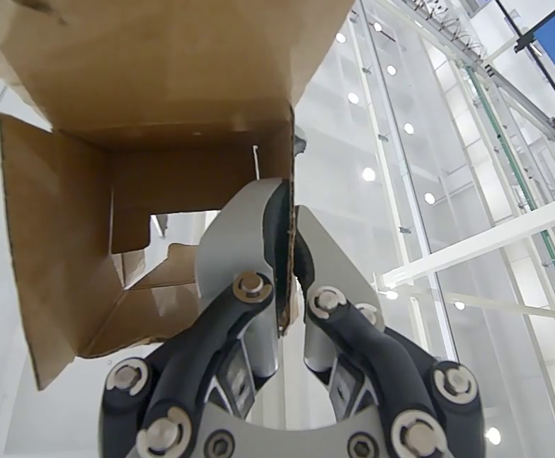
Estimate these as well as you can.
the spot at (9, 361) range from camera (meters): 4.4
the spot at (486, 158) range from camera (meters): 5.4
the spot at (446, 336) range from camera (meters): 4.1
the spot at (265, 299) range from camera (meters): 0.1
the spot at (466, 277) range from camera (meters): 4.9
